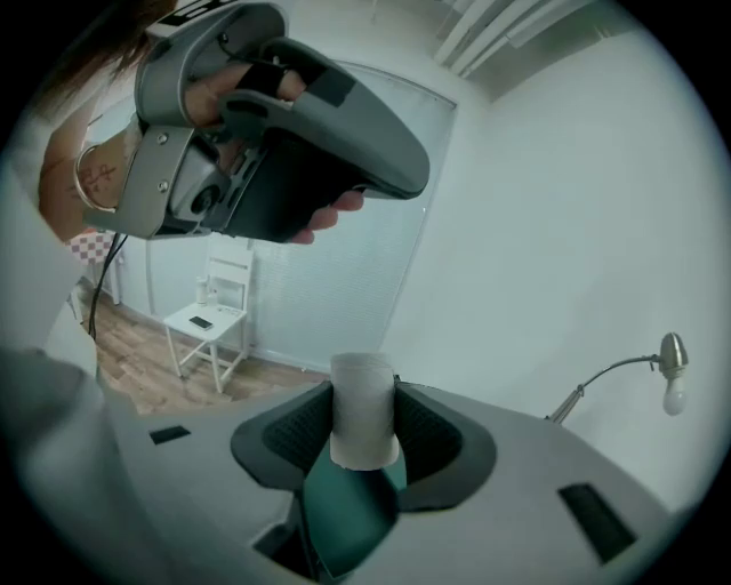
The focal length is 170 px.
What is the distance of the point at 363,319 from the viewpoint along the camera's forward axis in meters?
1.29

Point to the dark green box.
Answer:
[342,515]

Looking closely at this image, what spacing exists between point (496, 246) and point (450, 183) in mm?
582

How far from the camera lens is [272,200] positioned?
0.09 m

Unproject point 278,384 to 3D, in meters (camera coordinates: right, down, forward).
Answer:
(-0.604, 0.621, 1.032)

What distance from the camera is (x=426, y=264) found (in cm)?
120.2

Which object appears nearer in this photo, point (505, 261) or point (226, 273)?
point (505, 261)

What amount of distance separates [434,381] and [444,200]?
1.24 metres

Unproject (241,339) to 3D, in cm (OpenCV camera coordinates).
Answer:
(-91.9, 33.6, 109.0)

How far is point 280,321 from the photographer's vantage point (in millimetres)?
1162

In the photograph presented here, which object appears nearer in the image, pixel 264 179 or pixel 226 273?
pixel 264 179

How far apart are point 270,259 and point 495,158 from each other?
1655 millimetres

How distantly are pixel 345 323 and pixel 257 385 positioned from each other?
749mm

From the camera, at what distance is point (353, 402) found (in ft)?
0.32

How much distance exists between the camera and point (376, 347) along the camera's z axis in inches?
55.30

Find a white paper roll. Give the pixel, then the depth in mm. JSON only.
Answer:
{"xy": [363, 410], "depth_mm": 97}

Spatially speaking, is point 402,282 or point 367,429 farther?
point 402,282

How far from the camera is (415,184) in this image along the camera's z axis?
0.09 m

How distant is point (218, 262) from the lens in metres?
0.90
